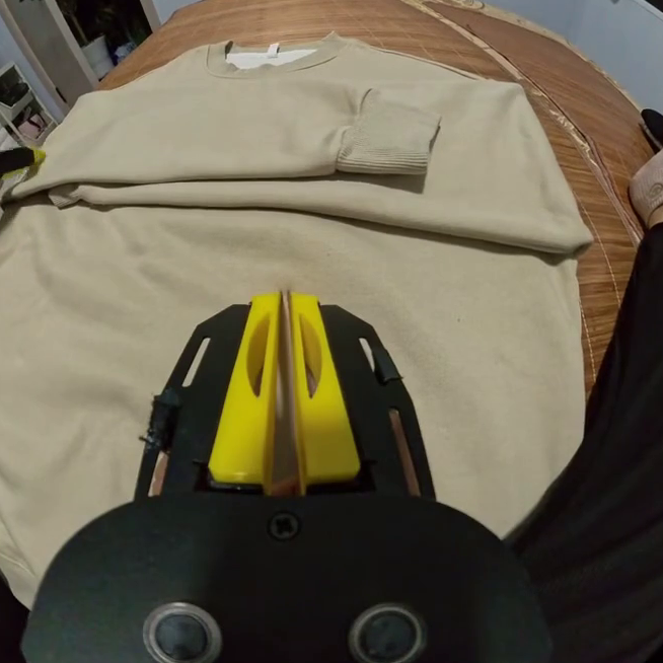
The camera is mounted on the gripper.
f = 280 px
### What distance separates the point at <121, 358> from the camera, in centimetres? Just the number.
15.5

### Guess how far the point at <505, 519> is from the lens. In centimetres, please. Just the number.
13.9

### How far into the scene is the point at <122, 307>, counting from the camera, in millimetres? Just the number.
164

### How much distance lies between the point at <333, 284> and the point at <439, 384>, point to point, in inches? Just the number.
3.5

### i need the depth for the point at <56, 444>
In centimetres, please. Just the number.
13.4

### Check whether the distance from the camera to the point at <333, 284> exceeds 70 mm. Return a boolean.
true

